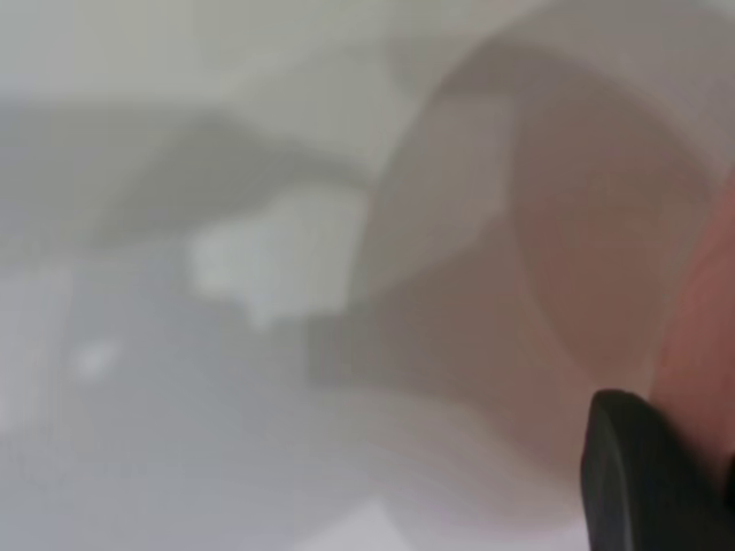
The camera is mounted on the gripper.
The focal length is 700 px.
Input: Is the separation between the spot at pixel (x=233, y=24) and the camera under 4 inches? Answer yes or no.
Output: no
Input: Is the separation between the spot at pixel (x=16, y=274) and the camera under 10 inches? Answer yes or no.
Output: yes
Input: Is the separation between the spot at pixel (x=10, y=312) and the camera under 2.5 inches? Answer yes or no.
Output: no
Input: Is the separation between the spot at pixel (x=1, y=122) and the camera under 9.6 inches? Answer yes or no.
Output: yes
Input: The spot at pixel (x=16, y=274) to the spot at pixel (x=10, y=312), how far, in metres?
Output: Around 0.008 metres.
